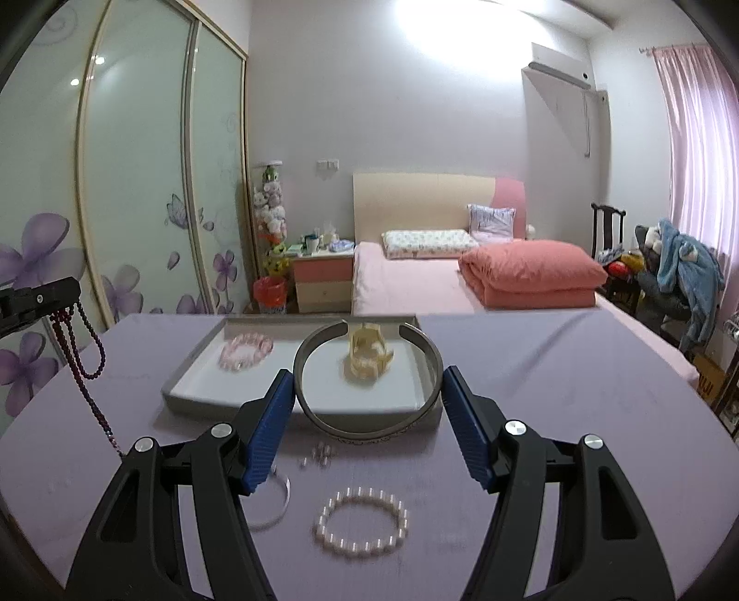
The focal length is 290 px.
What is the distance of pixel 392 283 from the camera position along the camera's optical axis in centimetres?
151.2

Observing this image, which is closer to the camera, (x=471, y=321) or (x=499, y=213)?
(x=471, y=321)

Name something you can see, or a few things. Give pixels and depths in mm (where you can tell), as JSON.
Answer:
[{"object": "white pearl bracelet", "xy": [363, 525]}, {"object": "grey tray", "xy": [185, 384], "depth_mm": 319}, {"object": "open silver cuff bangle", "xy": [365, 428]}, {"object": "bed", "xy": [416, 282], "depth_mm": 1516}, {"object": "thin white bangle", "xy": [277, 504]}]

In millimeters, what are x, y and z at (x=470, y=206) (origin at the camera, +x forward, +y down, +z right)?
(2113, -753, 819)

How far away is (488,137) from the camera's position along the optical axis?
2.004 metres

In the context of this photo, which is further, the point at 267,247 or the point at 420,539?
the point at 267,247

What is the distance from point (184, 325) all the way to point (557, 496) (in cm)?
65.4

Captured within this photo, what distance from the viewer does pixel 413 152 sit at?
6.793ft

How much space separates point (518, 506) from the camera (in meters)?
0.044

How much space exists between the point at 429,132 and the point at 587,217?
6.146 feet

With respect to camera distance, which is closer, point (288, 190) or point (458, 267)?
point (458, 267)

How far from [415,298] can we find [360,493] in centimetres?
117.4

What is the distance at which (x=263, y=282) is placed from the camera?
2101 mm

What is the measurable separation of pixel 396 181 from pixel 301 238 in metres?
0.905

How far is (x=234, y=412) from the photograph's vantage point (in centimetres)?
26.3

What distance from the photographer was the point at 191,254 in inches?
55.46

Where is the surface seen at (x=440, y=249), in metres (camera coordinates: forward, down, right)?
(1.859, -0.342, 0.479)

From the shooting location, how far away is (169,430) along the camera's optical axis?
252 millimetres
